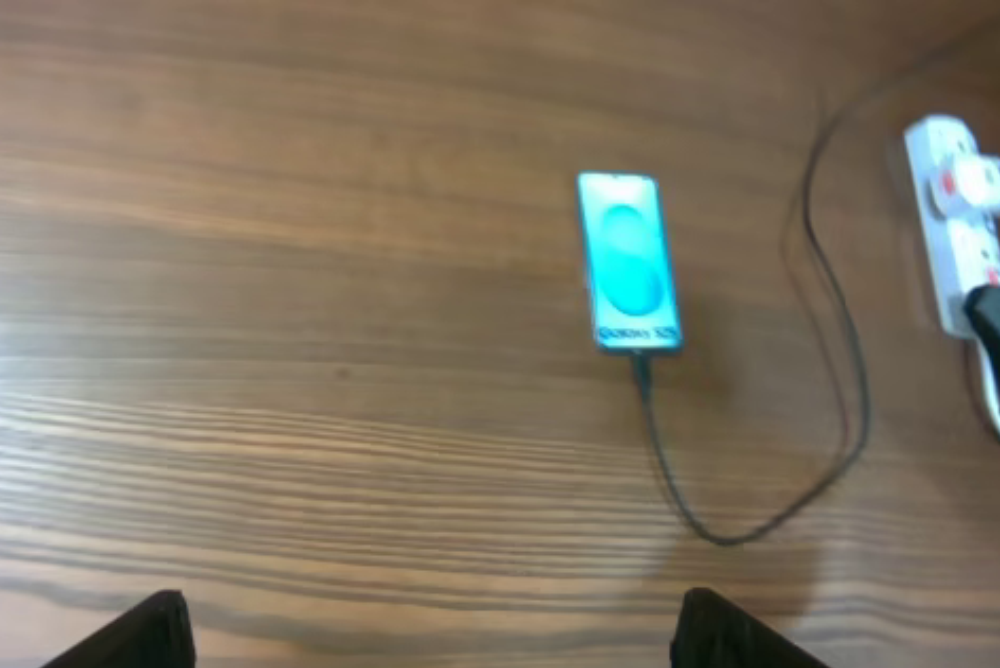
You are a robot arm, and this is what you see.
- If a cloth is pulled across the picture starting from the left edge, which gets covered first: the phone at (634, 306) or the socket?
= the phone
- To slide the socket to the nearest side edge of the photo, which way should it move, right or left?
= right
